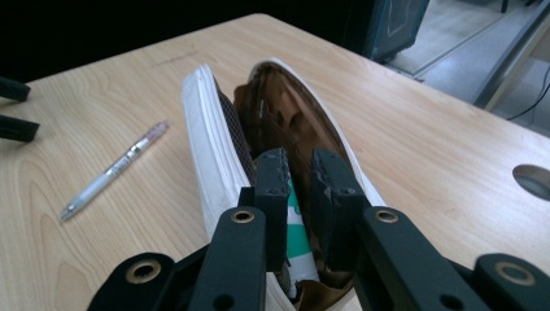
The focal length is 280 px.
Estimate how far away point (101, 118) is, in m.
0.350
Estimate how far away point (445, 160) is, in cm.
30.5
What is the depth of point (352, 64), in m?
0.449
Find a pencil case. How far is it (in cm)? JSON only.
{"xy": [278, 117], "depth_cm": 25.2}
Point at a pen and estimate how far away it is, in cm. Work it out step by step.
Location: (119, 166)
Endpoints: (60, 219), (168, 122)
Size in pixels = sqrt((168 - 60)^2 + (219 - 122)^2) = 145 px
True size: about 14.3 cm
Depth = focal length * true size / size in pixels = 280 * 14.3 / 145 = 27.6 cm
